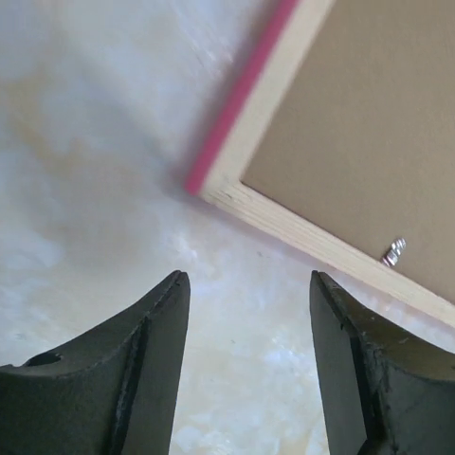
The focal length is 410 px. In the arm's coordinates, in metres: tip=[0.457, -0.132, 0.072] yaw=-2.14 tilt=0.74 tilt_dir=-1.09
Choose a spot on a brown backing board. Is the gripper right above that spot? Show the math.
Brown backing board: at (452, 139)
Going straight down, the gripper lands at: (201, 243)
Offset right in the picture ≈ 0.157 m
Offset up in the picture ≈ 0.047 m
Picture right, in the arm's axes = (cos(yaw), sin(yaw)) = (cos(-2.14), sin(-2.14)) = (-0.539, -0.842)
Picture up, in the arm's axes = (-sin(yaw), cos(yaw)) = (0.842, -0.539)
Move = offset right · picture right + offset up · picture up = 0.157 · (-0.539, -0.842) + 0.047 · (0.842, -0.539) = (-0.045, -0.158) m
Goal = tip + move = (0.457, -0.132) + (-0.045, -0.158) = (0.412, -0.290) m
Length of the move = √((-0.045)² + (-0.158)²) = 0.164 m
Lined up (within 0.02 m)? 0.164 ≥ 0.02, so no
